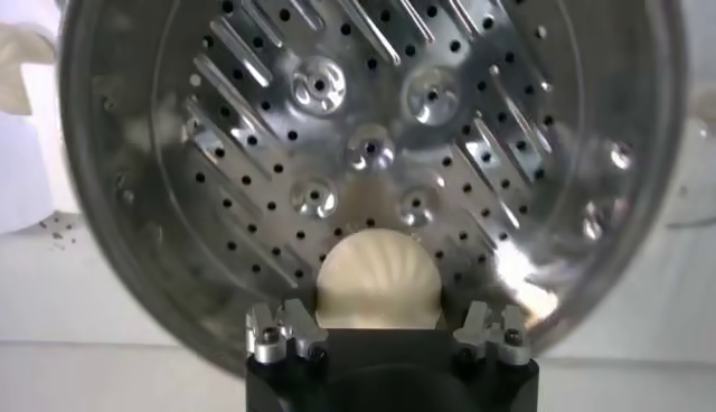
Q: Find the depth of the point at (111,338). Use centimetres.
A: Roughly 46.1 centimetres.
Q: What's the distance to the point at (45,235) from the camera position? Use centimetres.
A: 40.7 centimetres from the camera.
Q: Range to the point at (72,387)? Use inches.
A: It's 16.6 inches away.
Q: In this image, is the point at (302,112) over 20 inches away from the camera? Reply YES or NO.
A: NO
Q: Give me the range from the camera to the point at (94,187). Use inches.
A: I'd estimate 7.3 inches.
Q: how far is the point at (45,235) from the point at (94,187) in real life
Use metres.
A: approx 0.315 metres
